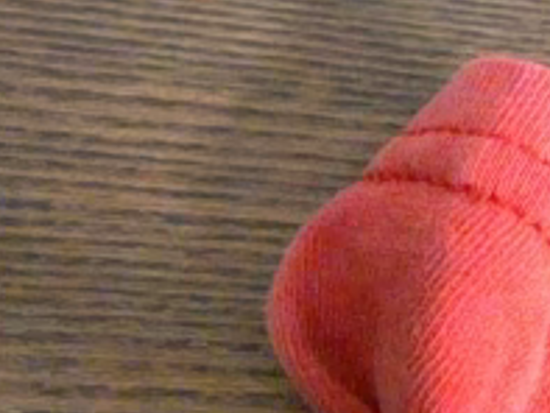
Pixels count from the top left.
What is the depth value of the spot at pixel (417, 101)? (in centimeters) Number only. 11.3
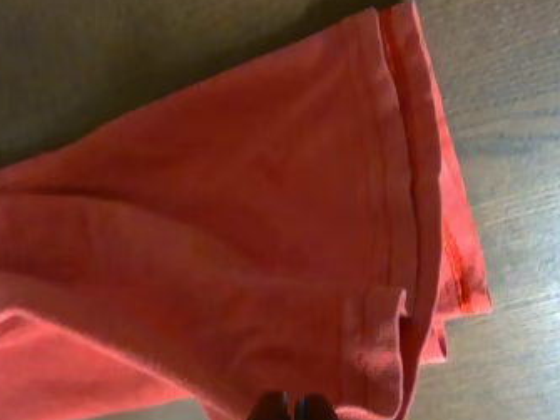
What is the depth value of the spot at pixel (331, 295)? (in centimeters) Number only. 23.2
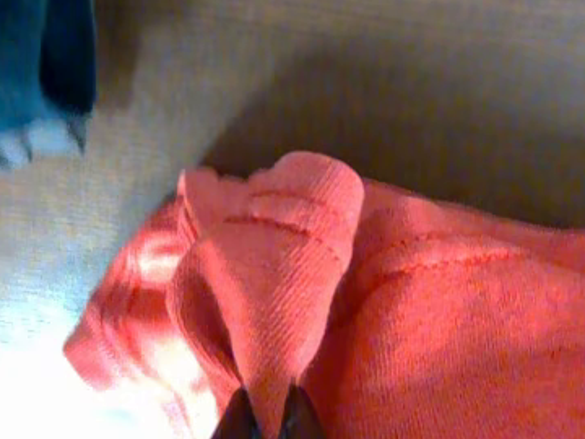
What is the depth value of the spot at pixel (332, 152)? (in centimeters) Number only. 17.9
